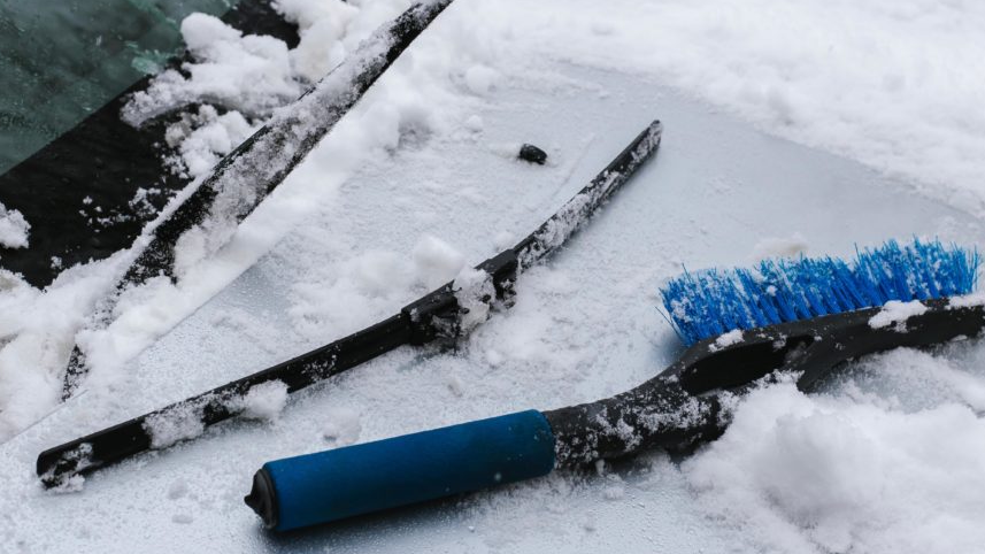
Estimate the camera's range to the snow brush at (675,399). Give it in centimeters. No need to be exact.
86 cm
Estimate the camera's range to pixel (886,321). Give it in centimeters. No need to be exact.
92 cm
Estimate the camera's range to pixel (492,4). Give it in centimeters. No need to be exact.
123 cm
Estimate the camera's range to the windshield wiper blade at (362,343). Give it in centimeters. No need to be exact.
88 cm
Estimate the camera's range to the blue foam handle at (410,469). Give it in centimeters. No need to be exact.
79 cm
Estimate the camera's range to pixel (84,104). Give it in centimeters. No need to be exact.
96 cm
